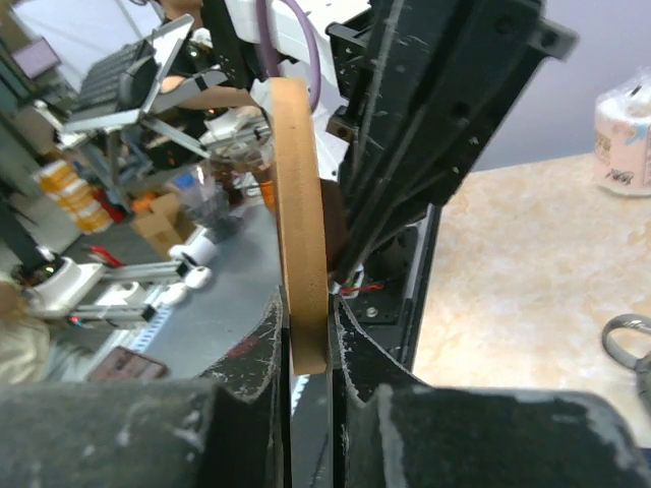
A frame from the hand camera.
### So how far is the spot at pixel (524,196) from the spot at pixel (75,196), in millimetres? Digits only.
3832

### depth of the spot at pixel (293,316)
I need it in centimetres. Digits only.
11.8

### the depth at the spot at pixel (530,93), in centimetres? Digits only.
65.5

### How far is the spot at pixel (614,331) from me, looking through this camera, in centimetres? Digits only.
41.4

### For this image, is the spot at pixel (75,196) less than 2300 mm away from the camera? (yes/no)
no

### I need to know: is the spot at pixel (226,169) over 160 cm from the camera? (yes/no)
no

